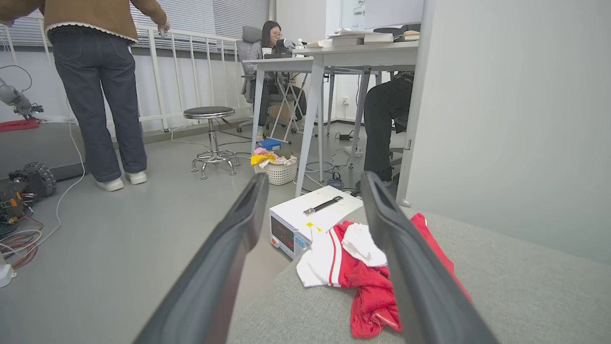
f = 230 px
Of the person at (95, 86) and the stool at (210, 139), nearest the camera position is the person.
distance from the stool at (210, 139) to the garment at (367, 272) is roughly 1548 mm
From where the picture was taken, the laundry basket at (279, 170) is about 1435 mm away.
